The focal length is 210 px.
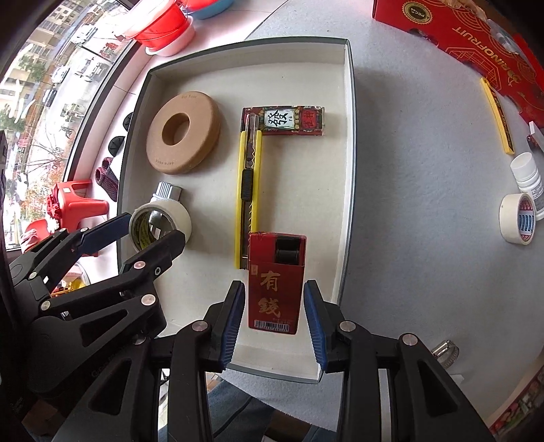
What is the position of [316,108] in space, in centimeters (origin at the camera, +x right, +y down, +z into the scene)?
(3.3, -9.6, 14.0)

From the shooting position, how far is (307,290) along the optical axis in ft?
0.358

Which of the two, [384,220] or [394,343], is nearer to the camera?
[394,343]

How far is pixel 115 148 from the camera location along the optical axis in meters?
0.614

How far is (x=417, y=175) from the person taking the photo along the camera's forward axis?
0.142m

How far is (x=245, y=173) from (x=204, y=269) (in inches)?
3.65

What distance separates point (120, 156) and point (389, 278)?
91.7 centimetres

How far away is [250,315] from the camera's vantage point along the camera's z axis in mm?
125

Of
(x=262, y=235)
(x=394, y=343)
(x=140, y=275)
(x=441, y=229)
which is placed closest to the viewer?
(x=394, y=343)

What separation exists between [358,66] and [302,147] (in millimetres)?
109

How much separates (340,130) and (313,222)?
0.078m

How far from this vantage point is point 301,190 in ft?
0.522

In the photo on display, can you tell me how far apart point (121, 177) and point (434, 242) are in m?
0.294

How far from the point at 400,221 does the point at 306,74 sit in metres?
0.152

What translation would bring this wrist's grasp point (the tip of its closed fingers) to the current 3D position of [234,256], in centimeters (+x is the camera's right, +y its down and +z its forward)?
(-3.4, -1.6, 4.4)

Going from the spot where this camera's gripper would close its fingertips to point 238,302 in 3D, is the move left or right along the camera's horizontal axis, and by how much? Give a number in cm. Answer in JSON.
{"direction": "left", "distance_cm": 1.9}

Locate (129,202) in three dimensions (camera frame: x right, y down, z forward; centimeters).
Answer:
(-14.5, -3.0, 17.3)

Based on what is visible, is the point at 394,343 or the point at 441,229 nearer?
the point at 394,343

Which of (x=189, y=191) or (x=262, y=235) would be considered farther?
(x=189, y=191)

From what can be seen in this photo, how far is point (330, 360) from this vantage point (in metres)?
0.064

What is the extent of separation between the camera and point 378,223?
153 millimetres

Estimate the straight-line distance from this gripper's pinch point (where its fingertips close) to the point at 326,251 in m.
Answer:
0.055

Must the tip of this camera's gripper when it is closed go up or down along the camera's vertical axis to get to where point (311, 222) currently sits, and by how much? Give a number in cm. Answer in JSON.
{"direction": "up", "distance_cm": 4.4}

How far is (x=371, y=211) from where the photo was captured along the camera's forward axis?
0.153 m

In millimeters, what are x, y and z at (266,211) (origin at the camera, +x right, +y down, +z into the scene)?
(-7, -16, 165)

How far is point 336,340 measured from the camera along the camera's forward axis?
73 mm

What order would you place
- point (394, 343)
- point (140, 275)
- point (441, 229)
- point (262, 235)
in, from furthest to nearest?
1. point (441, 229)
2. point (262, 235)
3. point (140, 275)
4. point (394, 343)
